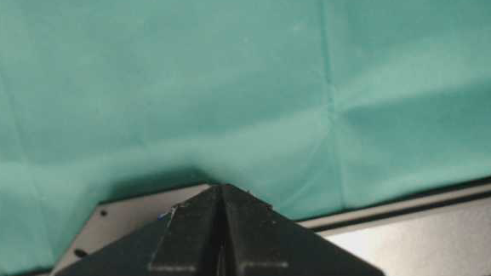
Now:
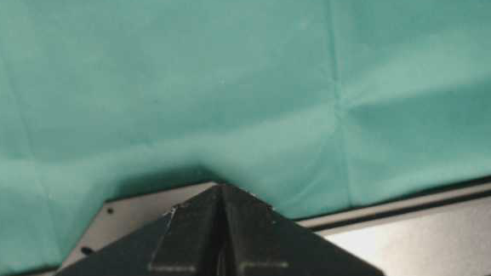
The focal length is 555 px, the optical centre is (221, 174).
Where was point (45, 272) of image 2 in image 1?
[38, 274]
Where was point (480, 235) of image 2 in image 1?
[473, 237]
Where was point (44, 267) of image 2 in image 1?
[37, 269]
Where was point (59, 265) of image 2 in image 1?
[52, 267]
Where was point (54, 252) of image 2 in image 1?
[48, 254]
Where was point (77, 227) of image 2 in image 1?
[71, 229]
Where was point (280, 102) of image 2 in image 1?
[274, 104]
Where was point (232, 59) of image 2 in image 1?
[226, 61]
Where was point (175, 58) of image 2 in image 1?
[169, 60]
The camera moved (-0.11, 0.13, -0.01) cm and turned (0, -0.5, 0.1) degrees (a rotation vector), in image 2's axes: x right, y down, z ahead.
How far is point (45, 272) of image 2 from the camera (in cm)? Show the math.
In image 1: (38, 274)
Lens distortion: small
With the camera's turn undone = (38, 274) rotated by (0, 0.5, -0.1) degrees = (44, 274)
Shift in y = 274 - 272 = 2 px, too small to triangulate
Depth ≈ 42.7 cm
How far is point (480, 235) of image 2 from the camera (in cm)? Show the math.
In image 1: (473, 237)
Lens distortion: small
With the camera's turn undone = (473, 237) rotated by (0, 0.5, -0.1) degrees = (479, 237)
Shift in y = 237 - 235 = 2 px, too small to triangulate
Depth ≈ 46.5 cm
